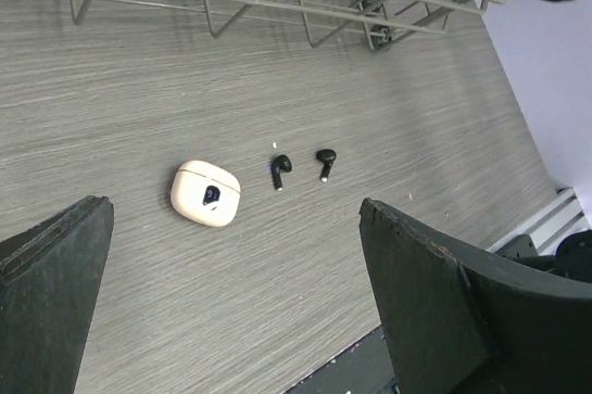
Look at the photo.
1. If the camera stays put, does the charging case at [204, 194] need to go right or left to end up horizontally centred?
right
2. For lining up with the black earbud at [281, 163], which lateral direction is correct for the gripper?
right
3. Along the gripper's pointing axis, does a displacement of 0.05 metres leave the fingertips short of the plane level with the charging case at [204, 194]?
yes
